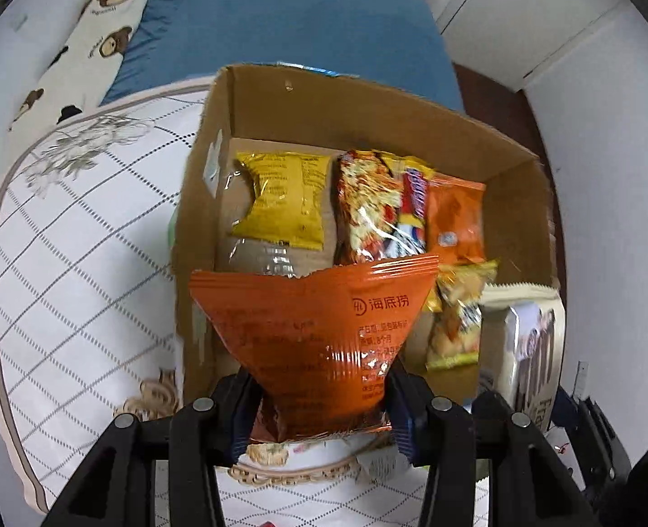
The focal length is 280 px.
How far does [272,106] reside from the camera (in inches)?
7.84

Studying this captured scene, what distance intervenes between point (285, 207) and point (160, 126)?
16.7 centimetres

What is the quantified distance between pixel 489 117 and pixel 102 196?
1.814m

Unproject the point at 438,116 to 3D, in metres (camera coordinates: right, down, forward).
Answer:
(0.100, -0.130, 0.205)

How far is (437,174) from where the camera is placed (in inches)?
10.96

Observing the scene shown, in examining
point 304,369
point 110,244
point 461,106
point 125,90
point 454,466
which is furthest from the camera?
point 461,106

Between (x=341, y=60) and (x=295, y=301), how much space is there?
84.2 centimetres

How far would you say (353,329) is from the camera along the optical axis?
79 mm

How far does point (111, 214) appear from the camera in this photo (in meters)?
0.196

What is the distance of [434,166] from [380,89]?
12.7 cm

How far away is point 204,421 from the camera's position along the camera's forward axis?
2.45 inches

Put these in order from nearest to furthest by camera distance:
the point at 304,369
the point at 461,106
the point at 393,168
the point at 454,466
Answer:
the point at 454,466 < the point at 304,369 < the point at 393,168 < the point at 461,106

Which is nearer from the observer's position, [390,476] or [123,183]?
[123,183]

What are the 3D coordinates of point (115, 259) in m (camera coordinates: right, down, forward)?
(-0.186, -0.006, 0.198)

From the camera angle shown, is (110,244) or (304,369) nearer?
(304,369)

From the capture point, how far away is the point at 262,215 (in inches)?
8.51

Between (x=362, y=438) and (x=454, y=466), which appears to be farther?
(x=362, y=438)

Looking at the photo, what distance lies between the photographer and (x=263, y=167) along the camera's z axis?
213 mm

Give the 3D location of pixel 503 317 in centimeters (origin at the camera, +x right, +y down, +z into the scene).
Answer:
(8.3, 2.4, 10.8)

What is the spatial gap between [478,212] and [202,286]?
28.4 centimetres

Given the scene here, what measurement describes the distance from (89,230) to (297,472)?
0.336 m

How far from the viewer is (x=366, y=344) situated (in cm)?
7.9

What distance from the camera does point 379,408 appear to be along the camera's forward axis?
0.273 feet
